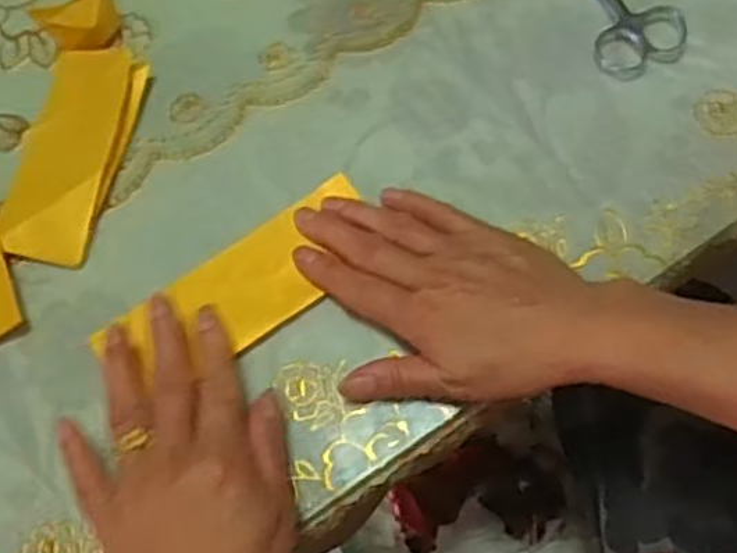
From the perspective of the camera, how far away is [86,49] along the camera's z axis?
49.8 centimetres

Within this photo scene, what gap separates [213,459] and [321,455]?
0.067 meters

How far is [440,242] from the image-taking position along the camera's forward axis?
436mm

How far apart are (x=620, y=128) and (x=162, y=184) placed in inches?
9.61

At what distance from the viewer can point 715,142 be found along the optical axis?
0.461 m

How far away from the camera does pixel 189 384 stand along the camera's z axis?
40.9 centimetres

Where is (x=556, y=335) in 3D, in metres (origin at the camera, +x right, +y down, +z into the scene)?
(0.082, 0.026, 0.382)

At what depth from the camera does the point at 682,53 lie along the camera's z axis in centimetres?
48.5

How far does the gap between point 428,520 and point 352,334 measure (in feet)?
1.128

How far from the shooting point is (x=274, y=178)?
1.592 ft

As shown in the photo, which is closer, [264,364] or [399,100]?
[264,364]

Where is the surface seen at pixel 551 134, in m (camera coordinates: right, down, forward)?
(0.099, -0.076, 0.476)

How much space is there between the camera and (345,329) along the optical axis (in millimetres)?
449

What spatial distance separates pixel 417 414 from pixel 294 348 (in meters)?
0.070

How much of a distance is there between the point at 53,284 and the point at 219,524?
0.175m

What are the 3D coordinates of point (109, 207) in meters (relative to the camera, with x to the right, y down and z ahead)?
(-0.132, -0.035, 0.486)

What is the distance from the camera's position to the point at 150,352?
0.421 metres

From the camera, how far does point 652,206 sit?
17.80 inches

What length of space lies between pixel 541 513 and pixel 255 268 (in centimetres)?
38.9
